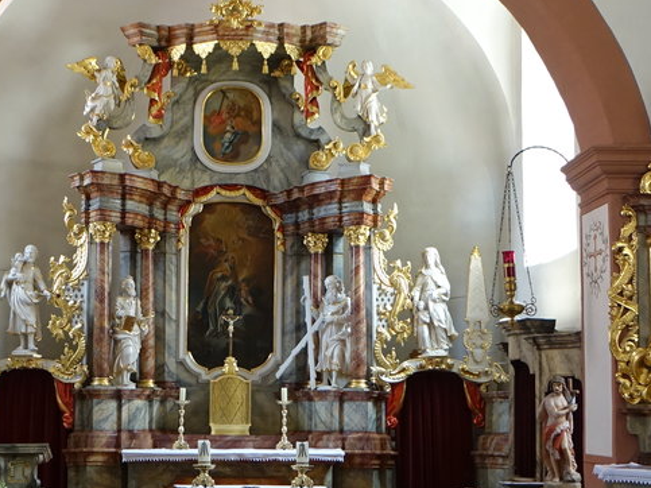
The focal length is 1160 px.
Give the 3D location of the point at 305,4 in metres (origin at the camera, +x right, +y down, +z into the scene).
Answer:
(-0.28, -3.13, 15.42)

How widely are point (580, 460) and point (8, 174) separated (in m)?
7.92

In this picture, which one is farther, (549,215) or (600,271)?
(549,215)

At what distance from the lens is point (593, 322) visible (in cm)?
854

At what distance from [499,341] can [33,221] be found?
6.12 metres

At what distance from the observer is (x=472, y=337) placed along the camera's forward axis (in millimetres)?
13584

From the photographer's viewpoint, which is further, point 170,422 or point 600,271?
point 170,422

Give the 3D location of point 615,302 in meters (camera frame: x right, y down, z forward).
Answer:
(1.99, 0.41, 8.18)

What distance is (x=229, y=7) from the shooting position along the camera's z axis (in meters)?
13.7

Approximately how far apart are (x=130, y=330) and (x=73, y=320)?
2.68 ft

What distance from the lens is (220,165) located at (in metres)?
14.2

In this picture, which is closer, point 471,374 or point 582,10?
point 582,10

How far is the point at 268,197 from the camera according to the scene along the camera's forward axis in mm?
14055

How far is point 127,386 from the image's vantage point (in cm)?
1293

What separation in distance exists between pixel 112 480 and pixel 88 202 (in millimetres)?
3209

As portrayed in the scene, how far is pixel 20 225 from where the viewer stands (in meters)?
14.8

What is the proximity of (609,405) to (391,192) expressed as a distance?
7.17 metres

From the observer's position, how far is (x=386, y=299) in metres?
13.9

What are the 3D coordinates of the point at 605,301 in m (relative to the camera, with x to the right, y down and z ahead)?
(1.98, 0.41, 8.41)

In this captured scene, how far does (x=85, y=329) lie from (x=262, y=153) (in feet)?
10.0

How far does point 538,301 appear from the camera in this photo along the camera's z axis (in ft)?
47.0
